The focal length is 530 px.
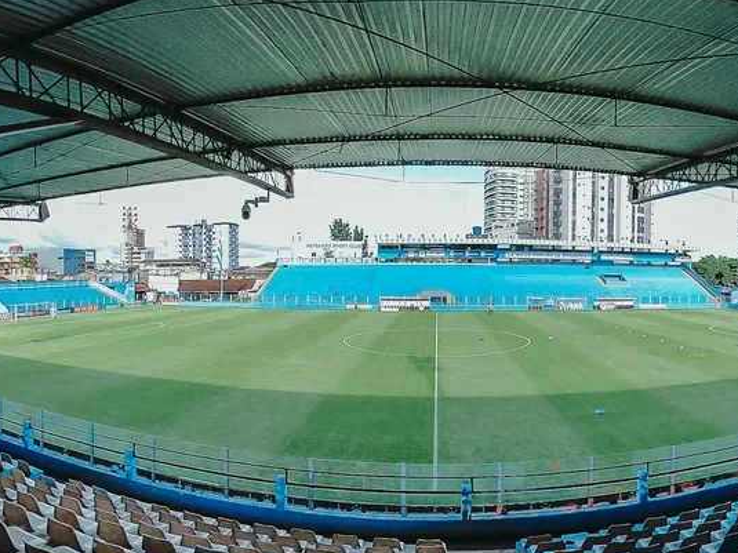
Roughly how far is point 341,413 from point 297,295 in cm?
3832

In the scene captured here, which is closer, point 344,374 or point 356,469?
point 356,469

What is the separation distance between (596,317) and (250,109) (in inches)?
1184

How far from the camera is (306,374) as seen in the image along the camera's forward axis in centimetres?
1835

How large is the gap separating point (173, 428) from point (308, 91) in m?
8.12

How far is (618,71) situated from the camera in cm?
1006

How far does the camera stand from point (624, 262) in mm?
58576

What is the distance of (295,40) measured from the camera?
972 cm

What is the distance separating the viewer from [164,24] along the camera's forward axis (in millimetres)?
9292

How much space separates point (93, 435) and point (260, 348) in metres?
15.1

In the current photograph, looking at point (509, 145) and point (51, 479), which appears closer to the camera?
point (51, 479)

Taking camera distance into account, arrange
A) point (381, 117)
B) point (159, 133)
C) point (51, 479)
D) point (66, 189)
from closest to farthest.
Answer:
point (51, 479)
point (381, 117)
point (159, 133)
point (66, 189)

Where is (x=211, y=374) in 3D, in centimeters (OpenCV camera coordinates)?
(-506, 330, 1874)

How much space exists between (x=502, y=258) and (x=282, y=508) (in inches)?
2229

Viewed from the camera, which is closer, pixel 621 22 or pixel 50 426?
pixel 621 22

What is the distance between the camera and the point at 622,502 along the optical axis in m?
7.31

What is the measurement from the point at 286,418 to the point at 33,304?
4010 cm

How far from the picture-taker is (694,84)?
10345 mm

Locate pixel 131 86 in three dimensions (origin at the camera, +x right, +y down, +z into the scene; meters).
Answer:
(-5.08, -4.19, 12.75)

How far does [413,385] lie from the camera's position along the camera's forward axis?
1658cm

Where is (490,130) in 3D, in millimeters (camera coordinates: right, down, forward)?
(3640, -4253, 15240)

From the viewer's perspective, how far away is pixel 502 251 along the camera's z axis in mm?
62746

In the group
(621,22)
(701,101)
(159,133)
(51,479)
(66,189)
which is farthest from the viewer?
(66,189)
